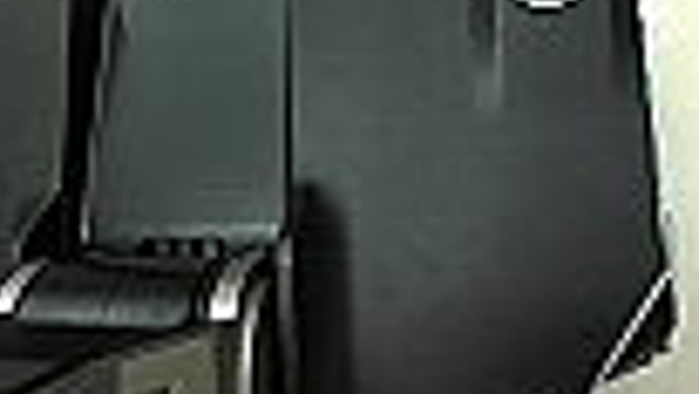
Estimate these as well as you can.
sensor-to-surface at (369, 71) distance ... 422 mm
sensor-to-surface at (173, 343) distance ... 292 mm
sensor-to-surface at (410, 91) distance ... 416 mm
sensor-to-surface at (580, 112) distance ... 398 mm
sensor-to-surface at (519, 159) distance ... 402 mm
sensor-to-surface at (152, 16) distance ... 501 mm
the surface at (57, 23) depth from viewpoint ... 484 mm
